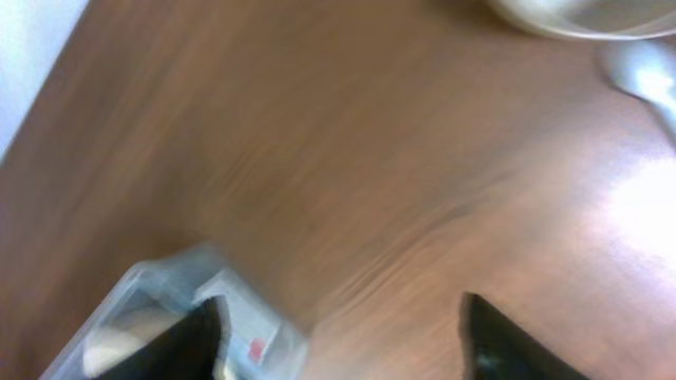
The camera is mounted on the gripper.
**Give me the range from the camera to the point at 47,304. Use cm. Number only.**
44.7

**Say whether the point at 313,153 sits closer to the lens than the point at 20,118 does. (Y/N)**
Y

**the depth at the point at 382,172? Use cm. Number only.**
32.7

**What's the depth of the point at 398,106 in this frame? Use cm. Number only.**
31.3

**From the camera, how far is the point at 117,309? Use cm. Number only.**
30.4

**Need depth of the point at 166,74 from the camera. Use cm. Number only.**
35.4

